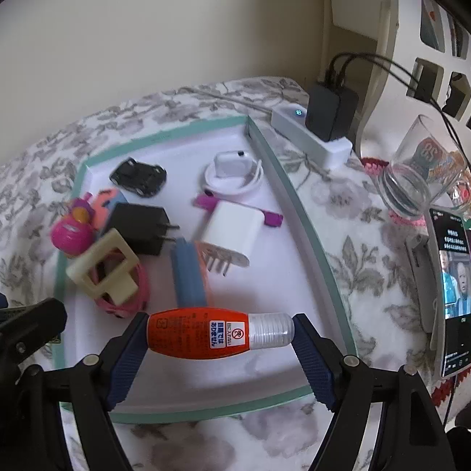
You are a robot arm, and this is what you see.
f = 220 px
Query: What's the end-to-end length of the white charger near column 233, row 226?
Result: Roughly 5.7 cm.
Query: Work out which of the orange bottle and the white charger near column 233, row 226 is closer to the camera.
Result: The orange bottle.
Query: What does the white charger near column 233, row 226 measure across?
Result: Roughly 3.9 cm.
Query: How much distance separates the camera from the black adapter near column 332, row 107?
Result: Roughly 16.5 cm.
